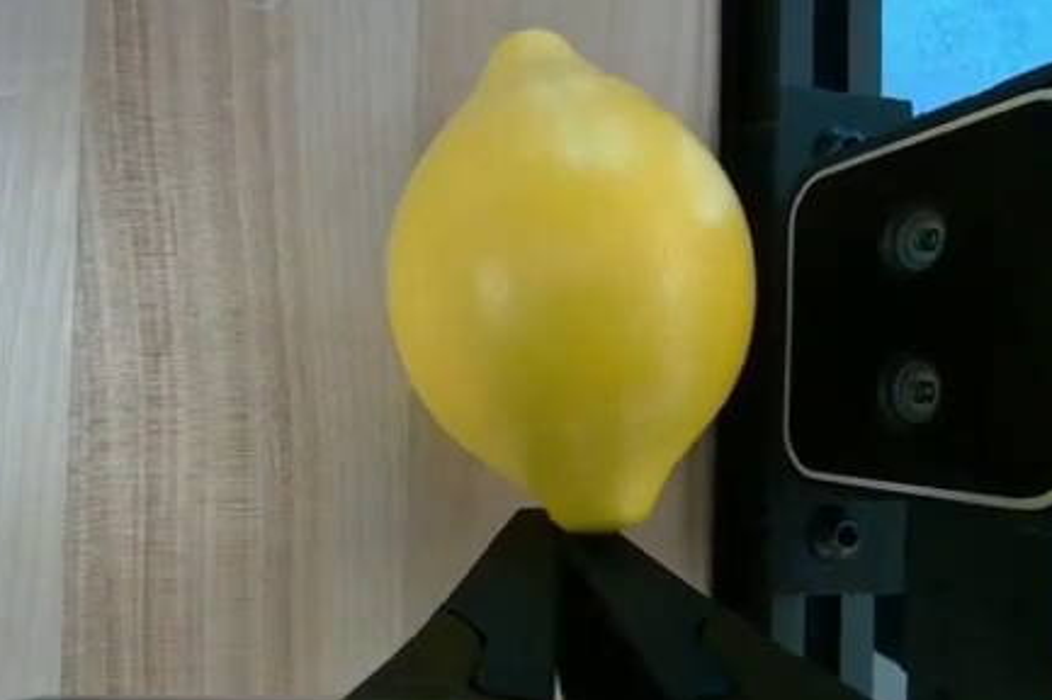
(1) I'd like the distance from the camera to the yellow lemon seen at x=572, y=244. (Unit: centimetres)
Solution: 8.8 cm
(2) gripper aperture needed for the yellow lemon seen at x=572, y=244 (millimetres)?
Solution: 47 mm
